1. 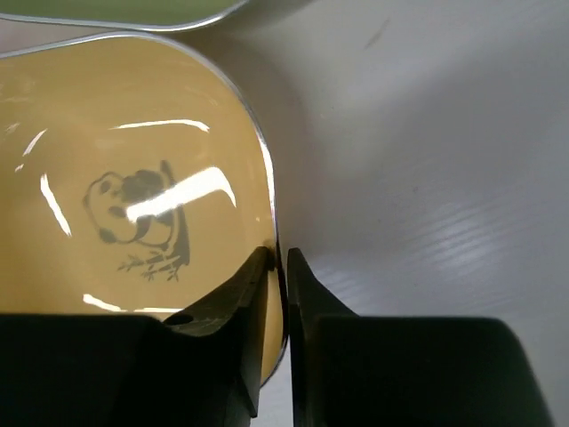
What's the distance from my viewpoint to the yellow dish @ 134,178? It's about 6.1 inches away.
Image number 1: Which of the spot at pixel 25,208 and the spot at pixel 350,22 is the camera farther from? Farther: the spot at pixel 25,208
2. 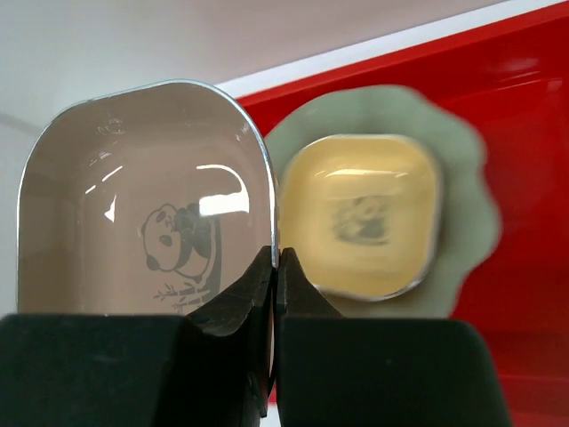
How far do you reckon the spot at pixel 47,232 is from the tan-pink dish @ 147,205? That's roughly 2.1 inches.
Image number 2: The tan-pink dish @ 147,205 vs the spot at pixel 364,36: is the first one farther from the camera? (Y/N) N
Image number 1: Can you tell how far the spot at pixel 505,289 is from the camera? Looks like 5.7 inches.
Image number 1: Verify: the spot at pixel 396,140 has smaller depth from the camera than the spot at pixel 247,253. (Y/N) Y
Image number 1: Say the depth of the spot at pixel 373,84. I'd say 5.0 inches.
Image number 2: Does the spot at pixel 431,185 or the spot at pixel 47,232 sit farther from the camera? The spot at pixel 431,185 is further away.
